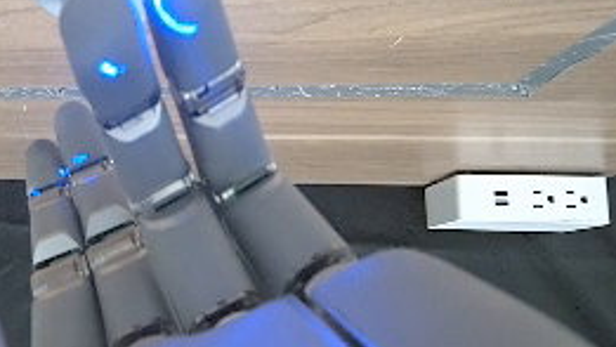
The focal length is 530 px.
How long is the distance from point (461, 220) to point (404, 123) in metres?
0.19

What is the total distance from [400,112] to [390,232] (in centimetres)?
24.9

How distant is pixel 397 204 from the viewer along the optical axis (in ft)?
2.13

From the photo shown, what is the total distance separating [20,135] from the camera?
1.317 ft

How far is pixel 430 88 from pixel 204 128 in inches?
11.24

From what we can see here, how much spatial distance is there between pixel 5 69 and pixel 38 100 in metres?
0.05

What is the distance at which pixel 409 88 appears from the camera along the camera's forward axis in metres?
0.38

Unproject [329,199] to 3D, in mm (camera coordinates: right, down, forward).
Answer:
(17, 28, 633)

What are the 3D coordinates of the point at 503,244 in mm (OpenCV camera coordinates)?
(194, 73, 662)

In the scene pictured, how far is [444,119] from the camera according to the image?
0.44 metres

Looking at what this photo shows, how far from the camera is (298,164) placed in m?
0.54

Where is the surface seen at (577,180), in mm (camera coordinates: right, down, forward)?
(235, 10, 611)

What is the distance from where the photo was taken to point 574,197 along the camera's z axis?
614 millimetres

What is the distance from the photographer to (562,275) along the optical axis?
658mm

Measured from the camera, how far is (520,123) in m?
0.46

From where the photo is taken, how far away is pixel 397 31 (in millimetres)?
304
